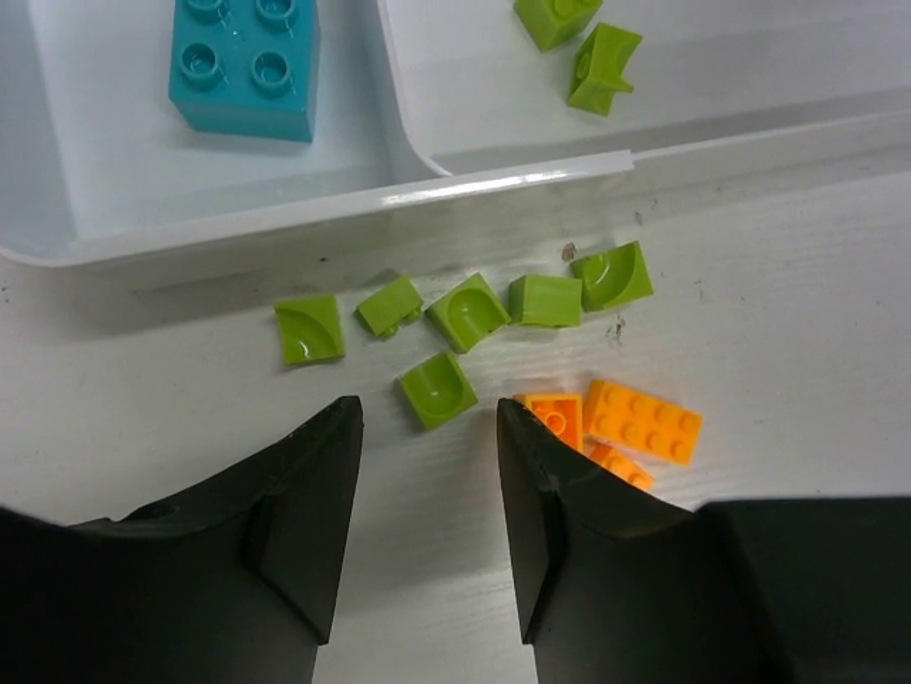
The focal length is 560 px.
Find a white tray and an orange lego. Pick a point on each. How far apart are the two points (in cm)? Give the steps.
White tray: at (437, 89), depth ≈ 15.4 cm
Orange lego: at (624, 416), depth ≈ 15.7 cm
Gap across the image ≈ 10.5 cm
Depth gap = 15.7 − 15.4 = 0.3 cm
Total distance = √(gap across the image² + depth gap²) = √(10.5² + 0.3²) = 10.5 cm
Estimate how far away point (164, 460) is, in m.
0.147
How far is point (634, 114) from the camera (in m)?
0.164
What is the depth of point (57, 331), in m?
0.143
